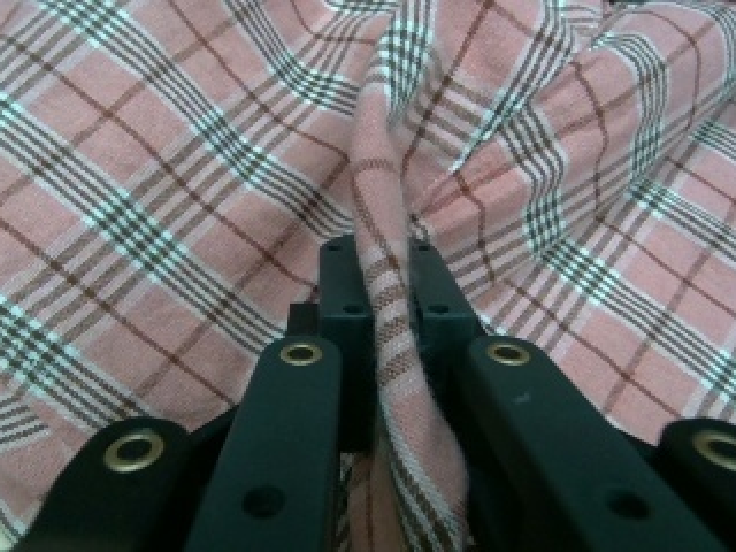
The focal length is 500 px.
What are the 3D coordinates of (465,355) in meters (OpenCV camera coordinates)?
(0.014, 0.012, 0.075)

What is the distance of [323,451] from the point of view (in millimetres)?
55

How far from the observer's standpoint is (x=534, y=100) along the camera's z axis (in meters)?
0.125

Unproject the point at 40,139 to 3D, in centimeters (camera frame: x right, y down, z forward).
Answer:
(-7.1, -3.0, 10.3)

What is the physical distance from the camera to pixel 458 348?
8.1 centimetres

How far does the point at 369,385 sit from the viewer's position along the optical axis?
8.2 centimetres

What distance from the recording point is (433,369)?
0.266 feet

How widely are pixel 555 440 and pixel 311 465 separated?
0.027 meters

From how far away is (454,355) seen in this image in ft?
0.266

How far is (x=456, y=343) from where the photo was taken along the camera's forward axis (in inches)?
3.18

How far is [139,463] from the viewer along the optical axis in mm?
55

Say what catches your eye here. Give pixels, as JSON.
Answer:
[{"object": "shirt", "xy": [380, 208]}]
